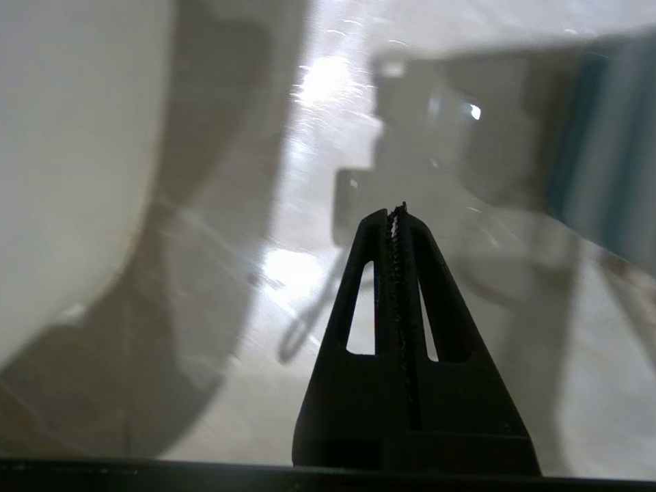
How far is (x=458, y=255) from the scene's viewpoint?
0.856ft

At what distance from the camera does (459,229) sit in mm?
256

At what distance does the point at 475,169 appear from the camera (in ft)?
0.807

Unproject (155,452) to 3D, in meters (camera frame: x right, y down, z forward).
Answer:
(-0.120, 0.143, 0.308)

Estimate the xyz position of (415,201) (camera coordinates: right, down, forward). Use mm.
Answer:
(50, -26, 252)

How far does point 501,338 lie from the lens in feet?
0.907

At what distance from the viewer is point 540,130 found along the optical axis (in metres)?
0.238

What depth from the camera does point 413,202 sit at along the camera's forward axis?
25.3cm

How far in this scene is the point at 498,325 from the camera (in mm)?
273

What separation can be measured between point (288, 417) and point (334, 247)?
0.123 m

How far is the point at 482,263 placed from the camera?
0.855 feet

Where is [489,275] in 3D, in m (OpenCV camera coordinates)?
(0.098, 0.018, 0.263)

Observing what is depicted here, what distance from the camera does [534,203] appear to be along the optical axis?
0.250 metres
